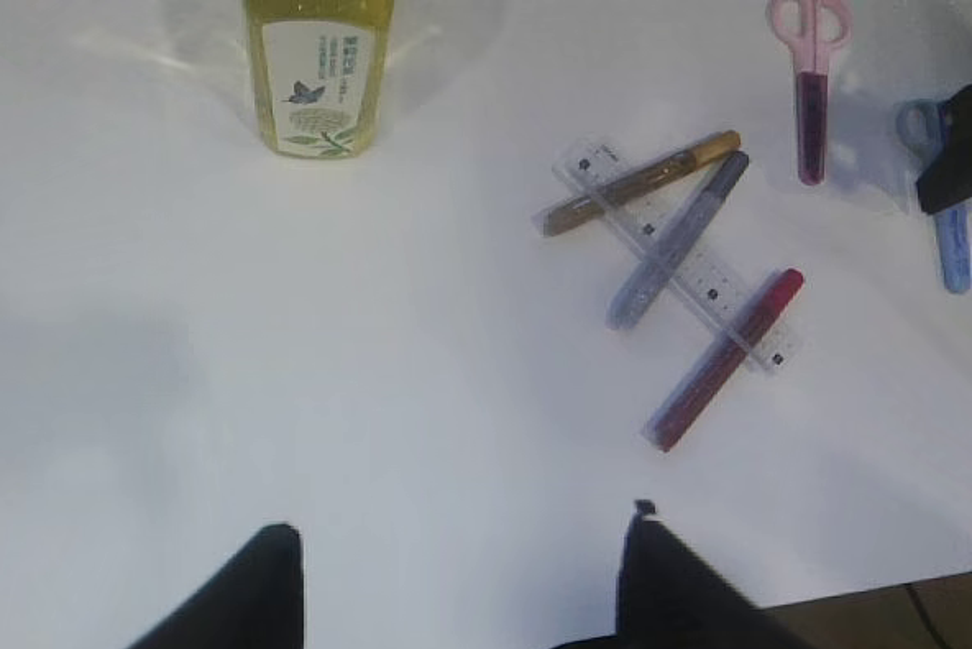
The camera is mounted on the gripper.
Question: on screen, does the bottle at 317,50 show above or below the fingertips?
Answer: The bottle at 317,50 appears above the fingertips in the image.

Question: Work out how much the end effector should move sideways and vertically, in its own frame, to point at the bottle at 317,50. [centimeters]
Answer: Go 5.5 centimeters to the left and 7.5 centimeters up.

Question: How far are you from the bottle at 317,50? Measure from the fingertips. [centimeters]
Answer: Close to 25.9 centimeters.

